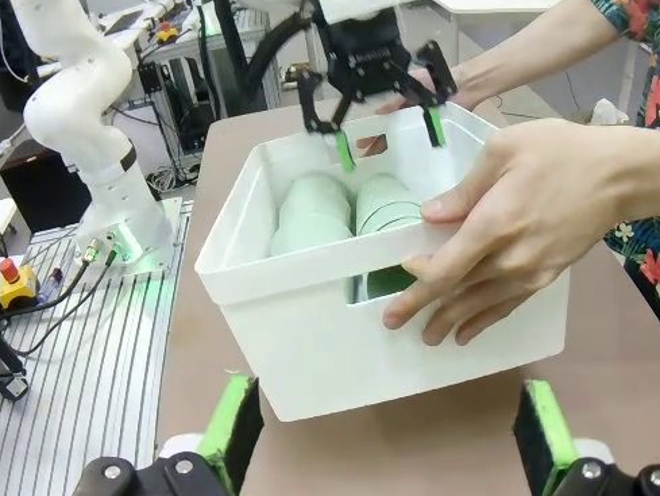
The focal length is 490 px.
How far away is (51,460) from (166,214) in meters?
0.586

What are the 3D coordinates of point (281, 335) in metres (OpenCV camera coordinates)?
(-0.035, 0.062, 0.339)

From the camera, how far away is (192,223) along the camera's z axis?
2.545ft

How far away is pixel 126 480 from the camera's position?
0.289ft

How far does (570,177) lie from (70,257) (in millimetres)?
1019

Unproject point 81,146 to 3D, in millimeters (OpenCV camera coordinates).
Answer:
(-430, -172, 752)

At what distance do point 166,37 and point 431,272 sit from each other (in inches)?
90.28

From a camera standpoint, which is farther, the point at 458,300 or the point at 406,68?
the point at 406,68

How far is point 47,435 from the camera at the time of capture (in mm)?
656

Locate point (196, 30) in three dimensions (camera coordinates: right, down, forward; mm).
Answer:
(-648, -1029, 2098)

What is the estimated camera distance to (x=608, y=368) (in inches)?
18.58

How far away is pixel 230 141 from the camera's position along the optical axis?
966 millimetres

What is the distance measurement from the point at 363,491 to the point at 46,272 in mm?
857

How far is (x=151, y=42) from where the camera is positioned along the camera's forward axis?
2219mm

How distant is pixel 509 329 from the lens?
35.7cm

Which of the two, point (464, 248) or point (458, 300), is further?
point (458, 300)

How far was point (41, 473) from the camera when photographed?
606 mm

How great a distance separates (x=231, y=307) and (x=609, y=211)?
0.245m

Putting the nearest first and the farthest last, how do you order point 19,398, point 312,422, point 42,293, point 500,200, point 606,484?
point 606,484
point 500,200
point 312,422
point 19,398
point 42,293

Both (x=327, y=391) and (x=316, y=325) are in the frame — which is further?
(x=327, y=391)

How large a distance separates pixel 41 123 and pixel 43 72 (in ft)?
6.117

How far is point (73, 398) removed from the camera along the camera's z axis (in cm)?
70.9

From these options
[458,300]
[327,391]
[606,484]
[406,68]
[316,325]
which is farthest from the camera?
[406,68]
